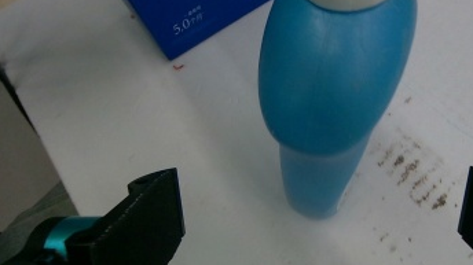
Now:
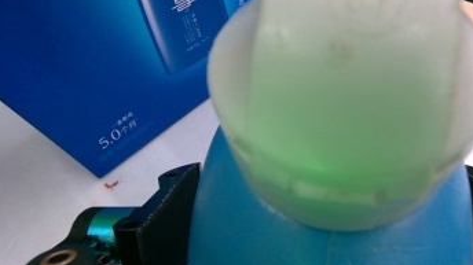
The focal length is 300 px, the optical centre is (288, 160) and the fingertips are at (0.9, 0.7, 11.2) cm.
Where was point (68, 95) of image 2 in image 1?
out of view
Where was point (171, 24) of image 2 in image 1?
out of view
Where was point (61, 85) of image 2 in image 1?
out of view
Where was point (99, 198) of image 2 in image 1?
[168, 77]
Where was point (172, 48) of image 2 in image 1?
out of view
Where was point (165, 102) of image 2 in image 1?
[226, 2]
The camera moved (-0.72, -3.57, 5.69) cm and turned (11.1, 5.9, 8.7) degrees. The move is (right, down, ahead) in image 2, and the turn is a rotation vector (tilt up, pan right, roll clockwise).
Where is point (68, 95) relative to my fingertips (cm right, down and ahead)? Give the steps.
Match in image 1: out of view, so can't triangulate
Depth ≈ 18.9 cm
Right of the camera = (x - centre x) * depth / focal length = (68 - 288) * 18.9 / 300 = -13.9 cm
Down from the camera = (y - centre y) * depth / focal length = (95 - 160) * 18.9 / 300 = -4.1 cm
Offset = (right, down, depth) - fingertips = (-13.9, -4.1, 18.9) - (0.9, 0.7, 11.2) = (-14.8, -4.8, 7.7) cm
Between the fingers? no
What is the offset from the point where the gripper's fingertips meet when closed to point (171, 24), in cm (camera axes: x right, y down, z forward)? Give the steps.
Match in image 1: out of view, so can't triangulate
Depth ≈ 21.3 cm
Right of the camera ≈ -8.4 cm
Down from the camera ≈ -9.8 cm
Offset = (right, down, depth) - fingertips = (-8.4, -9.8, 21.3) - (0.9, 0.7, 11.2) = (-9.3, -10.5, 10.1) cm
Between the fingers? no
